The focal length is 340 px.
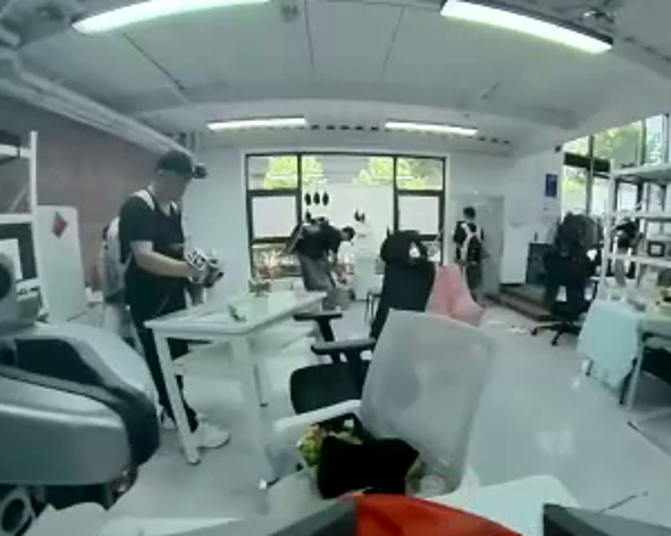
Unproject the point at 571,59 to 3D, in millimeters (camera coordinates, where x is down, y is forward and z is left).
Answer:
(-2069, 2475, -1967)

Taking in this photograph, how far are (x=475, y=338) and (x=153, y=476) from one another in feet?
6.102

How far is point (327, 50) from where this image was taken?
3146mm

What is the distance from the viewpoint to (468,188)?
5.628 meters

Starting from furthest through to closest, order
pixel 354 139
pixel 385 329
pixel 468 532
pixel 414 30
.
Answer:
pixel 354 139
pixel 414 30
pixel 385 329
pixel 468 532

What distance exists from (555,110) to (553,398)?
147.13 inches

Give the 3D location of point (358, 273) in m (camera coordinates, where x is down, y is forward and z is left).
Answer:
(0.089, 5.921, -0.393)

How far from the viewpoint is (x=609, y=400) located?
5.674ft

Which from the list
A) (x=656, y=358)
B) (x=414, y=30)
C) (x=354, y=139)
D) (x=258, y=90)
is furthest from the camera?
(x=354, y=139)

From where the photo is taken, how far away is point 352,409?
3.403ft

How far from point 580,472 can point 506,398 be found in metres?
0.891

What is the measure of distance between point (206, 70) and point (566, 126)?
170.56 inches

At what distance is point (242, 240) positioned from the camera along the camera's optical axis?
588.7 cm

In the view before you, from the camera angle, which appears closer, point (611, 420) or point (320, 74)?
point (611, 420)

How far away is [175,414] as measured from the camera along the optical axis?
1.652m

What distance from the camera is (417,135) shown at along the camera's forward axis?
5.655 meters

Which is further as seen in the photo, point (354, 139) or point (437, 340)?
point (354, 139)

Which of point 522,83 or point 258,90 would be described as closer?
point 522,83

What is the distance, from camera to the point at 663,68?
1935 millimetres

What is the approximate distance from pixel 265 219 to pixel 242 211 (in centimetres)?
38.9

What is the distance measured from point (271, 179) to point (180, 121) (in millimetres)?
1672

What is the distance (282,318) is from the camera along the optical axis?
65.55 inches

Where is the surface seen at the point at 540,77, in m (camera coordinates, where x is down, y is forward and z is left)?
(-2.113, 2.978, -1.944)
